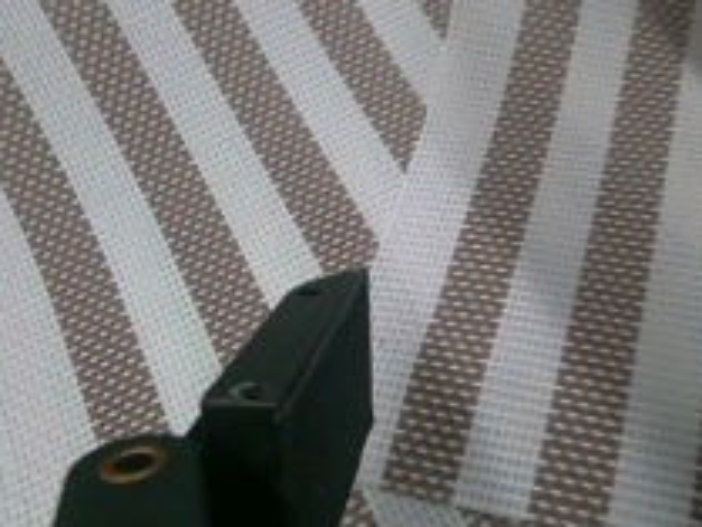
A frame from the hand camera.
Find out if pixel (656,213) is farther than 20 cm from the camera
No

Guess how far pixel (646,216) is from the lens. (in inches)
That's 5.3 in.

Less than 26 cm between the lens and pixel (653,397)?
Yes

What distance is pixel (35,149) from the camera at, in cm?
It's about 17.1 cm away.

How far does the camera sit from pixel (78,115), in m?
Pixel (78,115) sits about 0.172 m away.

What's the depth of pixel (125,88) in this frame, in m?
0.172 m or so.

